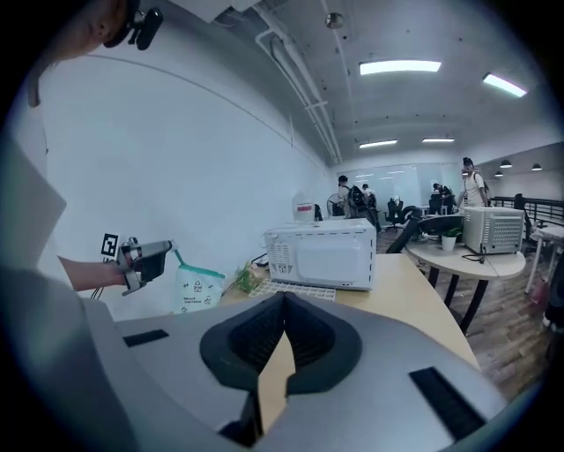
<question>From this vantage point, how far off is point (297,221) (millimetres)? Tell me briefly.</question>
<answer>Somewhere near 1918 millimeters.</answer>
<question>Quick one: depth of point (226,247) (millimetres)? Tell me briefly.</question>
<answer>912 millimeters from the camera.</answer>
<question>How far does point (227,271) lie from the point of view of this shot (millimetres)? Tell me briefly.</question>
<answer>Maybe 903 millimeters.</answer>
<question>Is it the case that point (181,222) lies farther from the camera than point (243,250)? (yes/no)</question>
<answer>No.</answer>
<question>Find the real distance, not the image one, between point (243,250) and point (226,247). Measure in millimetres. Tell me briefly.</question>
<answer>Best guess: 175 millimeters.</answer>
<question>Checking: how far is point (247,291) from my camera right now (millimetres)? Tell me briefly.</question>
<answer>Close to 582 millimeters.</answer>
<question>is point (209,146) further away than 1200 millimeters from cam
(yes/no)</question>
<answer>No.</answer>
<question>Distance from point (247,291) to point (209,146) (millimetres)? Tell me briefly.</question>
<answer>About 978 millimeters.</answer>
